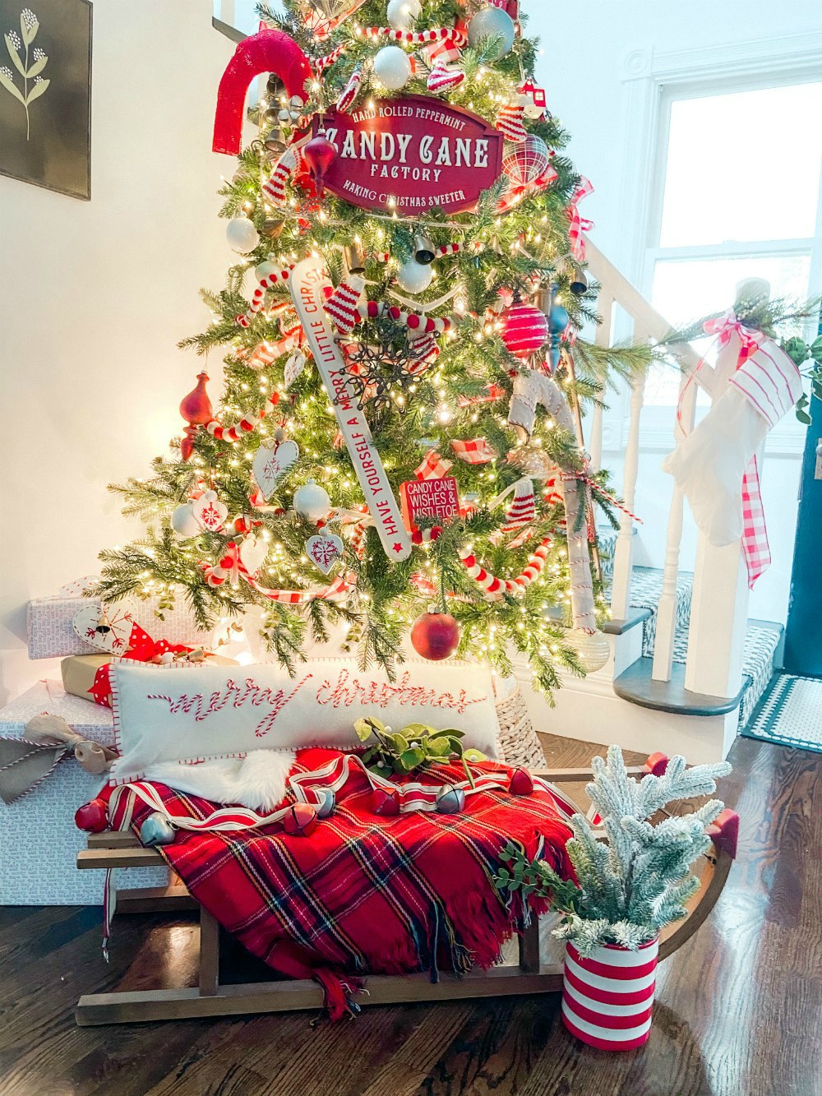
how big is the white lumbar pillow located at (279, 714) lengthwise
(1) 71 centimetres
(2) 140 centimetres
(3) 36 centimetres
(1) 71 centimetres

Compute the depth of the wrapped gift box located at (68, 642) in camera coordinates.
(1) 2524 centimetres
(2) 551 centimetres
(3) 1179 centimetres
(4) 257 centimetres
(4) 257 centimetres

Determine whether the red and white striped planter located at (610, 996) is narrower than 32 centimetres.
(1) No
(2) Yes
(2) Yes

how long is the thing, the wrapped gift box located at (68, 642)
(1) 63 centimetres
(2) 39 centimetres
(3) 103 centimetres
(2) 39 centimetres

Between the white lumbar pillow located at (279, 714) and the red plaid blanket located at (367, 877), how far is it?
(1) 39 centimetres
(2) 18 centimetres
(1) 39 centimetres

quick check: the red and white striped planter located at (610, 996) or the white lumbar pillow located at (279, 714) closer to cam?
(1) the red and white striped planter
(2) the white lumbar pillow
(1) the red and white striped planter

